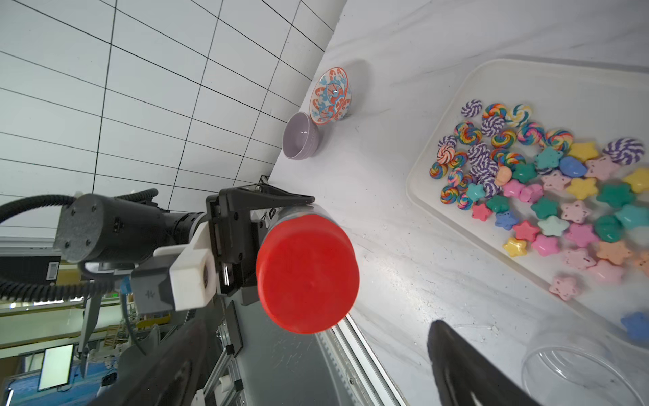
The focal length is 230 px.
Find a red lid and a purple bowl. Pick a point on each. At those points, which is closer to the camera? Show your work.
Red lid: pixel (307, 267), depth: about 13.6 cm
Purple bowl: pixel (296, 137), depth: about 61.8 cm
Depths: 13.6 < 61.8
Closer: red lid
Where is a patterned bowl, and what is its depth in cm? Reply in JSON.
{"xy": [332, 92], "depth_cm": 55.7}
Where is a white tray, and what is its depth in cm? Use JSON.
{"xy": [530, 82], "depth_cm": 29.6}
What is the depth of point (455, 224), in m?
0.343
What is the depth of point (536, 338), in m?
0.267
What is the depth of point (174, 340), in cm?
8.0
